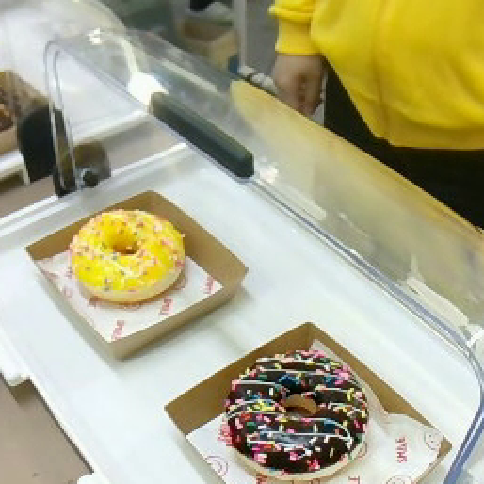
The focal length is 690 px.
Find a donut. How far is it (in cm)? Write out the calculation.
Location: (296, 411)
Endpoints: (229, 430), (365, 402)
Span in the image = sqrt((365 - 229)**2 + (430 - 402)**2) = 139 px
True span ~ 9.1 cm
Distance = focal length * true span / span in the image = 690 * 9.1 / 139 = 45.2 cm
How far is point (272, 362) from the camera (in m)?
0.471
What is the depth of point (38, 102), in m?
0.622
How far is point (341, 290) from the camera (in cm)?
55.3
